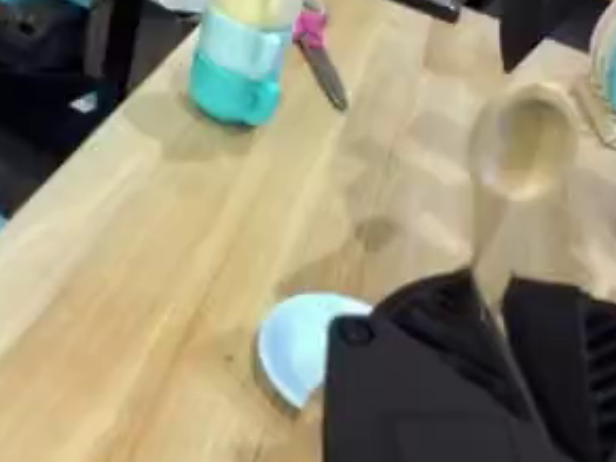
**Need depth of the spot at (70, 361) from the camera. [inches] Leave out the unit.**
12.3

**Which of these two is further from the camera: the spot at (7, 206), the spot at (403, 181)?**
spot at (7, 206)

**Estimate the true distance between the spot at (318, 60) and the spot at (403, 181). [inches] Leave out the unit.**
6.1

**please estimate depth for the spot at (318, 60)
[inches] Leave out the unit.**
24.0

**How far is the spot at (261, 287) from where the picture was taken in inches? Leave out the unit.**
15.1

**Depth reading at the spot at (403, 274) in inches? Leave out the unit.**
16.7

